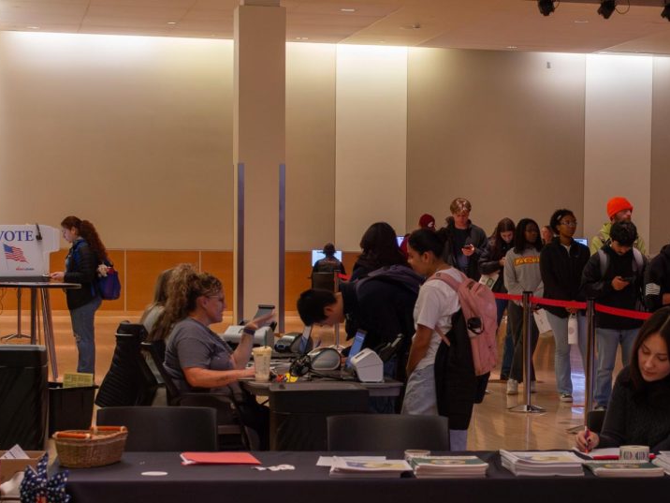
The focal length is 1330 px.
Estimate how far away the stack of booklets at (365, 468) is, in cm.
374.8
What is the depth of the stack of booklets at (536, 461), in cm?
381.6
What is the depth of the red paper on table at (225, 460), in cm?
391.0
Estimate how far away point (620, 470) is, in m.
3.84
